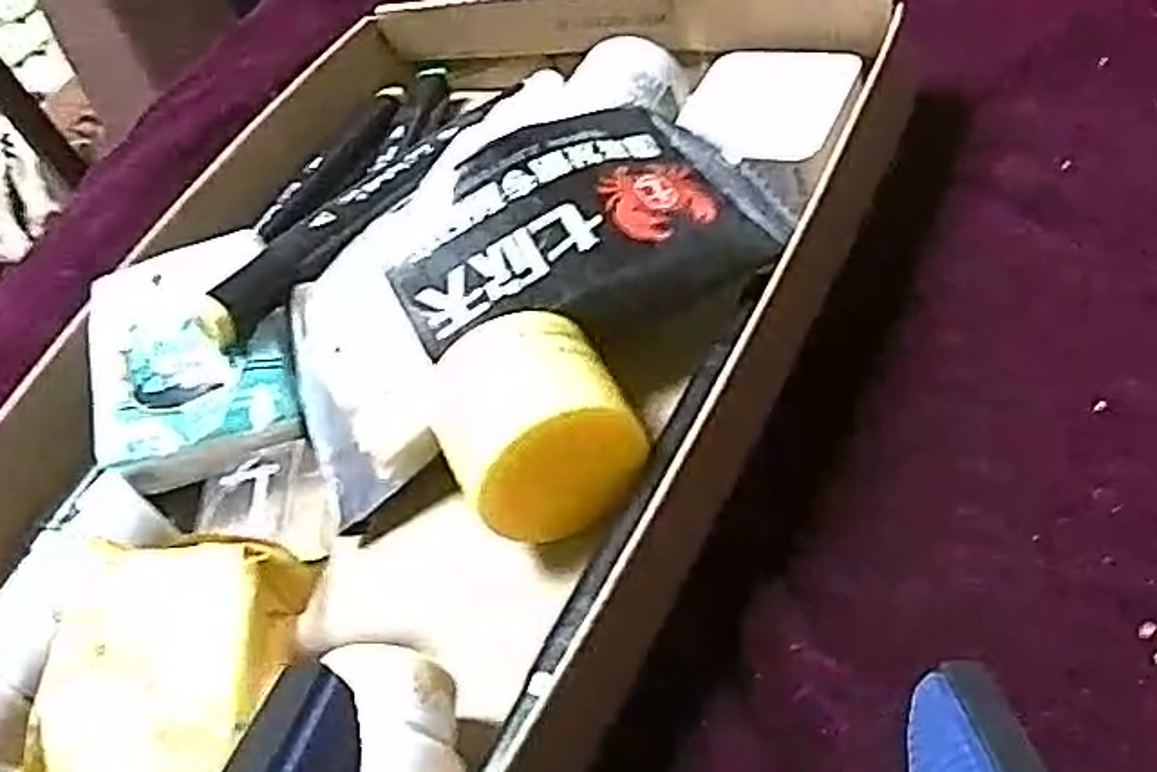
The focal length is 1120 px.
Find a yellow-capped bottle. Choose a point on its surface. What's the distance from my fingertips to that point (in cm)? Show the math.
Where the fingertips would meet: at (638, 727), depth ≈ 12.9 cm
Yellow-capped bottle: at (532, 423), depth ≈ 22.7 cm
Forward = object depth − fingertip depth = 22.7 − 12.9 = 9.8 cm
Right of the fingertips ≈ -2.1 cm
Down from the fingertips ≈ -3.5 cm
Straight-line distance = √(forward² + right² + down²) = √(9.8² + (-2.1)² + (-3.5)²) = 10.6 cm
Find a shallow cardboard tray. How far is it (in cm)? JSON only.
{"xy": [830, 234], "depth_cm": 26.6}
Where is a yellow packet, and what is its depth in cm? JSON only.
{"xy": [161, 686], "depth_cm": 20.5}
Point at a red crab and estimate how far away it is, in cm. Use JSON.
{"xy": [586, 252], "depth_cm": 25.5}
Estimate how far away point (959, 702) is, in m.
0.106
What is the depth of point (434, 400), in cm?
24.8
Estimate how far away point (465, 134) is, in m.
0.329
